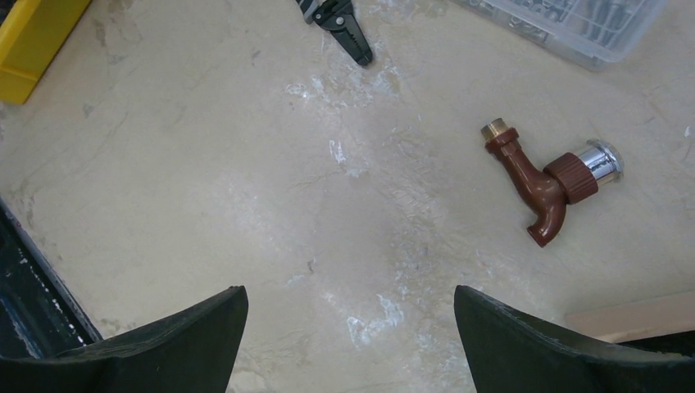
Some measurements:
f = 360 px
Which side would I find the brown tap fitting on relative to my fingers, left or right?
right

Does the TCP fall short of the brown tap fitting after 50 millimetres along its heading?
yes

